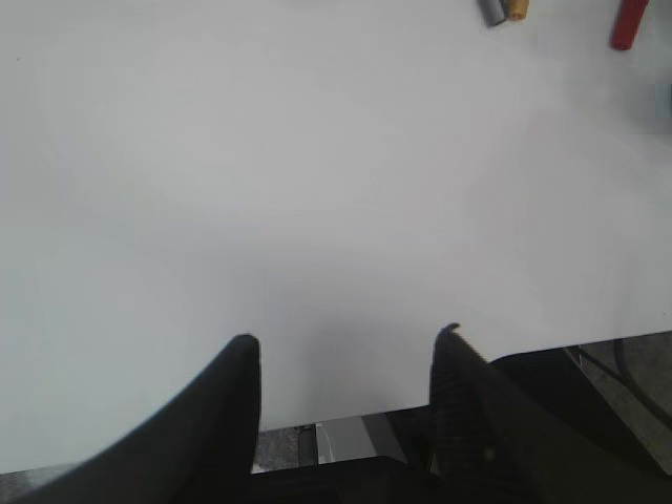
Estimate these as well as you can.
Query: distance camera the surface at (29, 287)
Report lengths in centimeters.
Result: It's 30 centimeters away.
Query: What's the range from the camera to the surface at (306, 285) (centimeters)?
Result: Estimated at 32 centimeters.
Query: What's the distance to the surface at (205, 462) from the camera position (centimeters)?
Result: That's 8 centimeters.
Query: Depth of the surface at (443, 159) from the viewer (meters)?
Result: The depth is 0.33 meters.
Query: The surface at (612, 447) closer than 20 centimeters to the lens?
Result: No
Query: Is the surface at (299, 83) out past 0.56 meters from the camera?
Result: No
